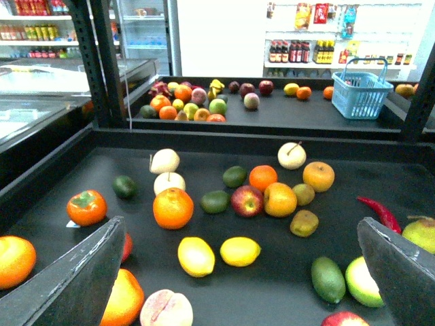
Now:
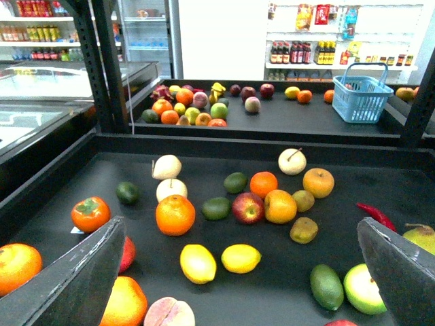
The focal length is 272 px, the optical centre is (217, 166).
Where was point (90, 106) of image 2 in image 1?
[87, 101]
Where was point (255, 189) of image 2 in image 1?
[254, 183]
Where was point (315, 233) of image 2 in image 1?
[315, 226]
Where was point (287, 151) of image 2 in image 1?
[286, 146]
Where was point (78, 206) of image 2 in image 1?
[74, 199]
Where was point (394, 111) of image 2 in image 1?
[394, 107]
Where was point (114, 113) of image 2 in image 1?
[111, 108]
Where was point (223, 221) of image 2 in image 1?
[222, 214]
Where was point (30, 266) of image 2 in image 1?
[24, 259]
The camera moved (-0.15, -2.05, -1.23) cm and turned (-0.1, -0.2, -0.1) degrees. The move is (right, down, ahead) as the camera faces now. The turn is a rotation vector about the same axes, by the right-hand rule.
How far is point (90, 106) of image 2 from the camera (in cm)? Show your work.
Match in image 1: (87, 101)
Lens distortion: small
Corrected for the turn = (87, 101) rotated by (0.1, 0.2, 0.1) degrees = (88, 100)
Shift in y = 100 - 106 = -6 px, too small to triangulate
Estimated depth ≈ 104.9 cm
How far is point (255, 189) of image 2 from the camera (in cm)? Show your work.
Match in image 1: (254, 183)
Lens distortion: small
Corrected for the turn = (254, 183) rotated by (0.1, 0.2, 0.1) degrees = (255, 183)
Shift in y = 183 - 189 = -6 px, too small to triangulate
Estimated depth ≈ 76.7 cm
